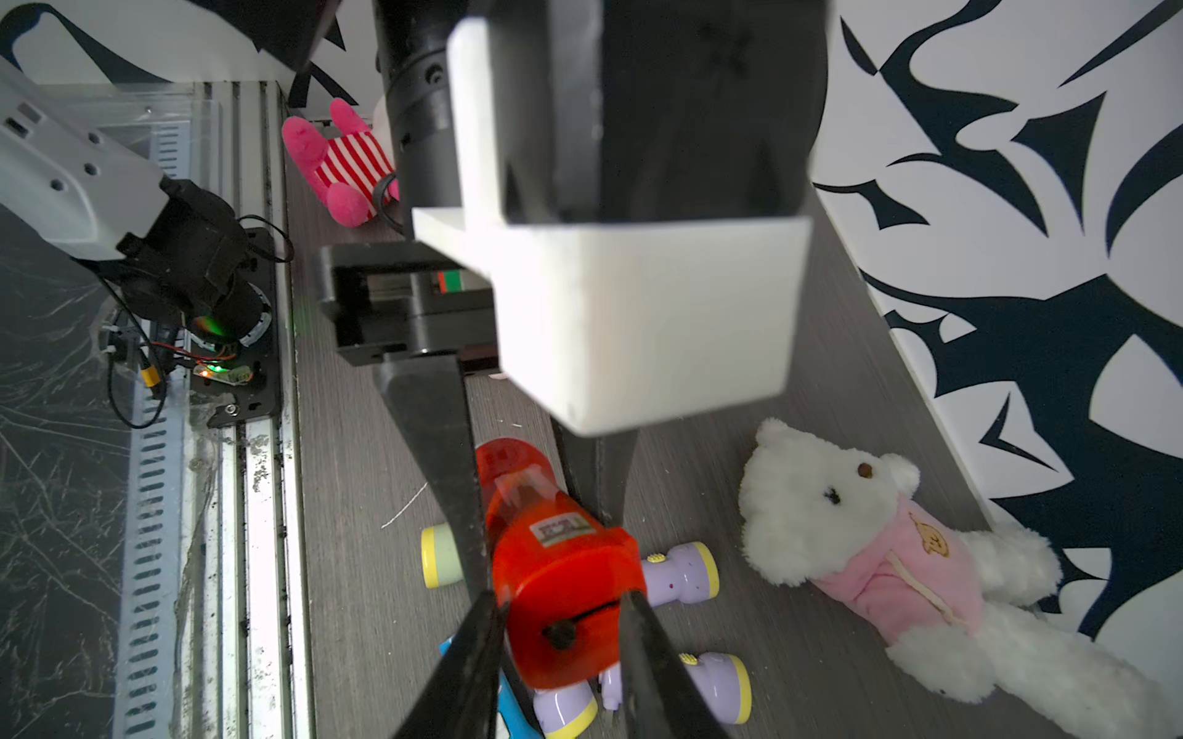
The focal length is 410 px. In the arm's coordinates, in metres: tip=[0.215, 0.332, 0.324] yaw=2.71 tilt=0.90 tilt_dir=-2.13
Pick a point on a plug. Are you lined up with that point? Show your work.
Plug: at (561, 633)
Going straight down, the gripper lands at: (568, 607)
Error right in the picture ≈ -0.001 m
Error up in the picture ≈ -0.006 m
Picture right, in the arm's axes = (cos(yaw), sin(yaw)) = (cos(2.71), sin(2.71)) = (-0.908, 0.418)
Picture up, in the arm's axes = (-sin(yaw), cos(yaw)) = (-0.418, -0.908)
Move = error right · picture right + error up · picture up = -0.001 · (-0.908, 0.418) + (-0.006) · (-0.418, -0.908) = (0.003, 0.005) m
Goal = tip + move = (0.215, 0.332) + (0.003, 0.005) = (0.218, 0.337) m
Distance to move = √(0.003² + 0.005²) = 0.006 m
Lined up (within 0.02 m)? 0.006 < 0.02, so yes
